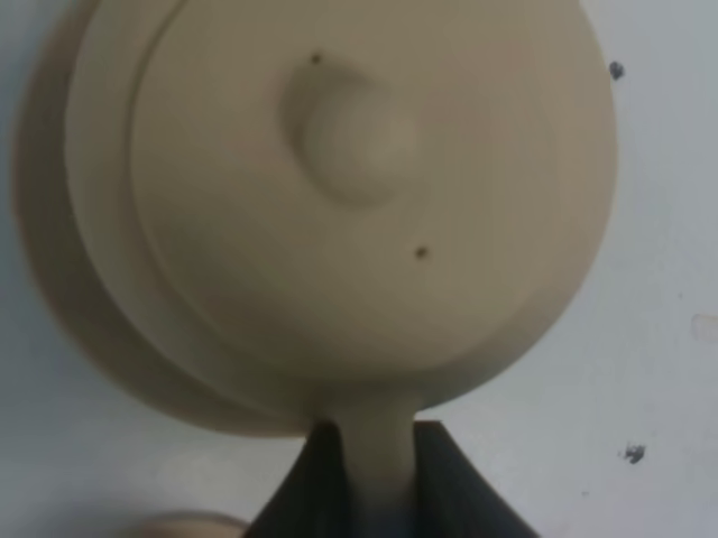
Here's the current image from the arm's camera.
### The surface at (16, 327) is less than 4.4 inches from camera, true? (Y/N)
N.

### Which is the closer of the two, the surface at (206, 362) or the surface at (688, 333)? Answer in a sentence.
The surface at (206, 362) is closer to the camera.

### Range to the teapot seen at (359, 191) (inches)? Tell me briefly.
About 5.1 inches from the camera.

